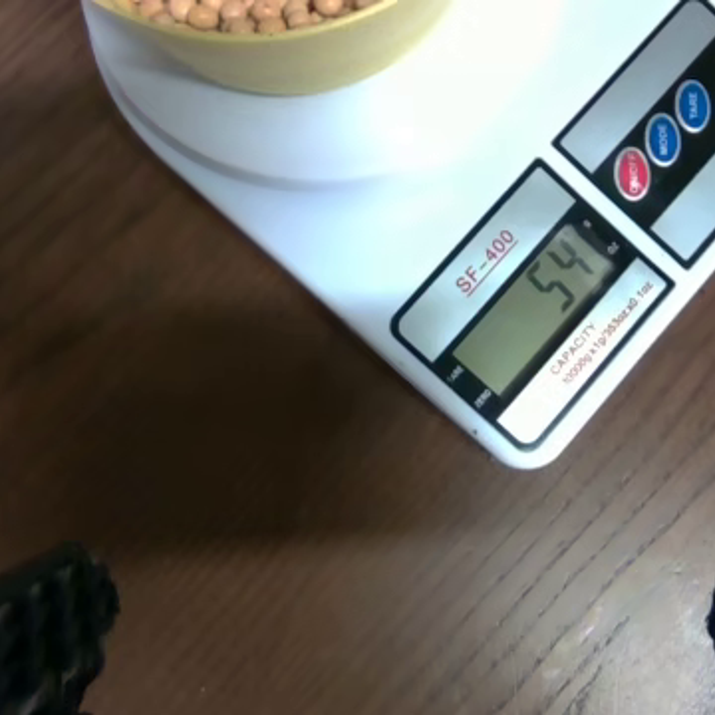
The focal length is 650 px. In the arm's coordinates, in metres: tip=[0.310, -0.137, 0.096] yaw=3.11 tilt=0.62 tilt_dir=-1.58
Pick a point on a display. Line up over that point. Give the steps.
Display: pixel (565, 275)
Where the gripper would land: (420, 525)
Error right in the picture ≈ 0.042 m
Error up in the picture ≈ 0.072 m
Picture right, in the arm's axes = (cos(yaw), sin(yaw)) = (cos(3.11), sin(3.11)) = (-1.000, 0.032)
Picture up, in the arm's axes = (-sin(yaw), cos(yaw)) = (-0.032, -1.000)
Move = error right * picture right + error up * picture up = 0.042 * (-1.000, 0.032) + 0.072 * (-0.032, -1.000) = (-0.044, -0.071) m
Target = tip + move = (0.310, -0.137) + (-0.044, -0.071) = (0.266, -0.208) m
Length of the move = sqrt((-0.044)^2 + (-0.071)^2) = 0.084 m
Already lined up (within 0.02 m)? 0.084 >= 0.02, so no
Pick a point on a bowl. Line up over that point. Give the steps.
Bowl: pixel (318, 58)
Where the gripper would land: (420, 525)
Error right in the picture ≈ -0.023 m
Error up in the picture ≈ 0.110 m
Picture right, in the arm's axes = (cos(yaw), sin(yaw)) = (cos(3.11), sin(3.11)) = (-1.000, 0.032)
Picture up, in the arm's axes = (-sin(yaw), cos(yaw)) = (-0.032, -1.000)
Move = error right * picture right + error up * picture up = -0.023 * (-1.000, 0.032) + 0.110 * (-0.032, -1.000) = (0.019, -0.111) m
Target = tip + move = (0.310, -0.137) + (0.019, -0.111) = (0.329, -0.248) m
Length of the move = sqrt(0.019^2 + (-0.111)^2) = 0.113 m
Already lined up (within 0.02 m)? 0.113 >= 0.02, so no
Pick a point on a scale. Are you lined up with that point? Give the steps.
Scale: pixel (503, 197)
Where the gripper would land: (420, 525)
Error right in the picture ≈ 0.024 m
Error up in the picture ≈ 0.095 m
Picture right, in the arm's axes = (cos(yaw), sin(yaw)) = (cos(3.11), sin(3.11)) = (-1.000, 0.032)
Picture up, in the arm's axes = (-sin(yaw), cos(yaw)) = (-0.032, -1.000)
Move = error right * picture right + error up * picture up = 0.024 * (-1.000, 0.032) + 0.095 * (-0.032, -1.000) = (-0.027, -0.094) m
Target = tip + move = (0.310, -0.137) + (-0.027, -0.094) = (0.283, -0.231) m
Length of the move = sqrt((-0.027)^2 + (-0.094)^2) = 0.098 m
Lined up (within 0.02 m)? 0.098 >= 0.02, so no
